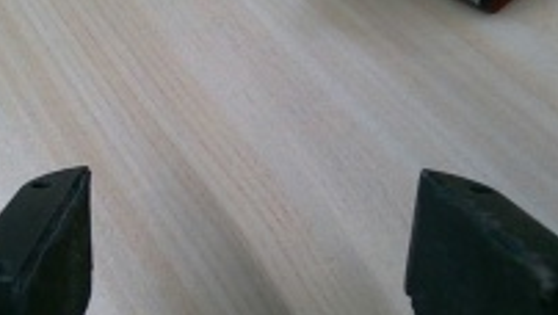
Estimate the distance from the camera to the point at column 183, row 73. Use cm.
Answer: Roughly 14.9 cm.
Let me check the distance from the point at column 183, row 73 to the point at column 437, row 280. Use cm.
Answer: Somewhere around 8.4 cm.
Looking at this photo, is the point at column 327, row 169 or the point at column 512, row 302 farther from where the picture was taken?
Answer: The point at column 327, row 169 is further away.
